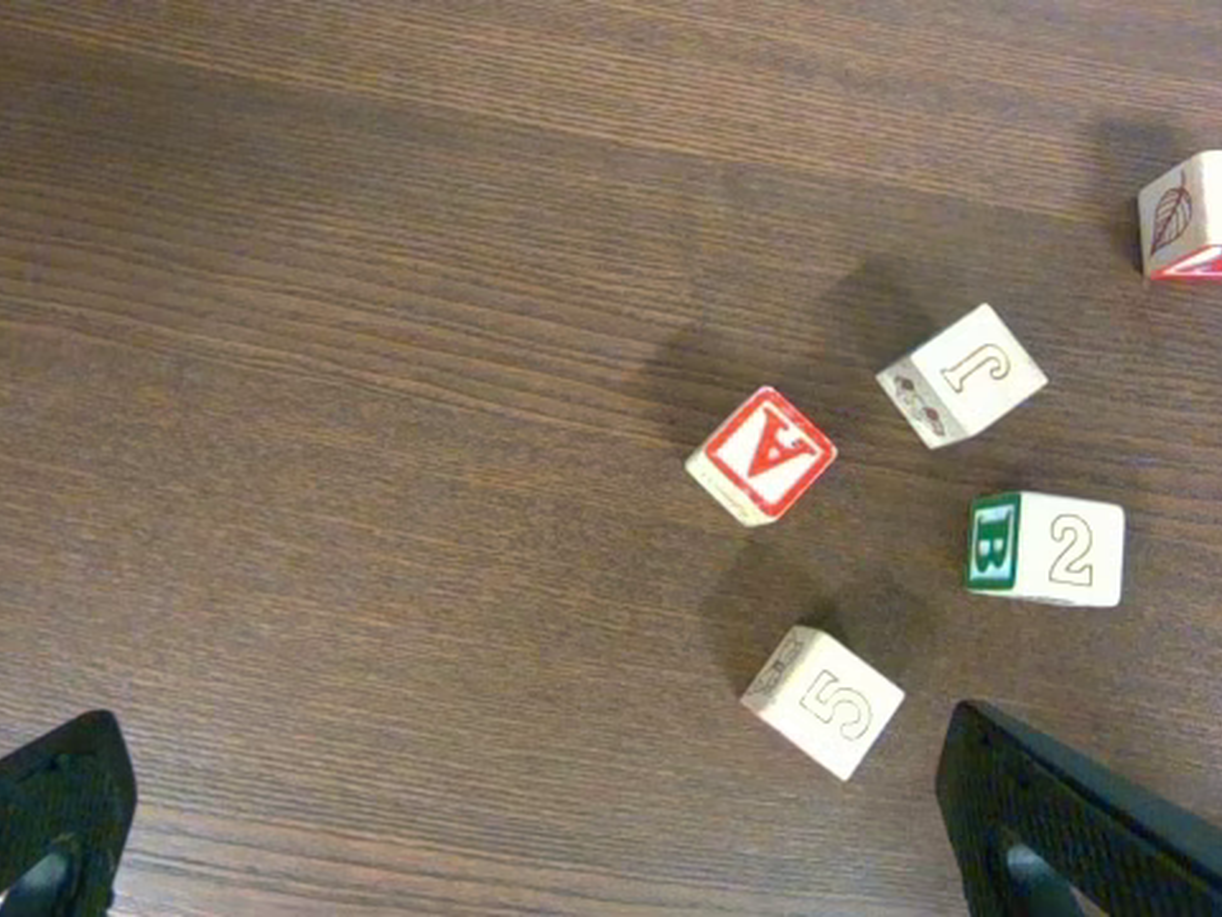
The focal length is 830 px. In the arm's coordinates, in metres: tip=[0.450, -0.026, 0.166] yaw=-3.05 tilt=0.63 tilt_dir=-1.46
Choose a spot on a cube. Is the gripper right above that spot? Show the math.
Cube: pixel (1220, 207)
Where the gripper would land: (545, 659)
Error right in the picture ≈ 0.209 m
Error up in the picture ≈ 0.140 m
Picture right, in the arm's axes = (cos(yaw), sin(yaw)) = (cos(-3.05), sin(-3.05)) = (-0.996, -0.091)
Picture up, in the arm's axes = (-sin(yaw), cos(yaw)) = (0.091, -0.996)
Move = error right * picture right + error up * picture up = 0.209 * (-0.996, -0.091) + 0.140 * (0.091, -0.996) = (-0.195, -0.158) m
New position = tip + move = (0.450, -0.026) + (-0.195, -0.158) = (0.255, -0.184) m
Distance to move = sqrt((-0.195)^2 + (-0.158)^2) = 0.251 m
Lined up (within 0.02 m)? 0.251 >= 0.02, so no
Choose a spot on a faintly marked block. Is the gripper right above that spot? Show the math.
Faintly marked block: pixel (966, 378)
Where the gripper would land: (545, 659)
Error right in the picture ≈ 0.125 m
Error up in the picture ≈ 0.085 m
Picture right, in the arm's axes = (cos(yaw), sin(yaw)) = (cos(-3.05), sin(-3.05)) = (-0.996, -0.091)
Picture up, in the arm's axes = (-sin(yaw), cos(yaw)) = (0.091, -0.996)
Move = error right * picture right + error up * picture up = 0.125 * (-0.996, -0.091) + 0.085 * (0.091, -0.996) = (-0.117, -0.096) m
New position = tip + move = (0.450, -0.026) + (-0.117, -0.096) = (0.333, -0.122) m
Distance to move = sqrt((-0.117)^2 + (-0.096)^2) = 0.151 m
Lined up (within 0.02 m)? 0.151 >= 0.02, so no
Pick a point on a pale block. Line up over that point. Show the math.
Pale block: pixel (762, 457)
Where the gripper would land: (545, 659)
Error right in the picture ≈ 0.063 m
Error up in the picture ≈ 0.061 m
Picture right, in the arm's axes = (cos(yaw), sin(yaw)) = (cos(-3.05), sin(-3.05)) = (-0.996, -0.091)
Picture up, in the arm's axes = (-sin(yaw), cos(yaw)) = (0.091, -0.996)
Move = error right * picture right + error up * picture up = 0.063 * (-0.996, -0.091) + 0.061 * (0.091, -0.996) = (-0.057, -0.066) m
New position = tip + move = (0.450, -0.026) + (-0.057, -0.066) = (0.393, -0.092) m
Distance to move = sqrt((-0.057)^2 + (-0.066)^2) = 0.087 m
Lined up already (within 0.02 m)? 0.087 >= 0.02, so no
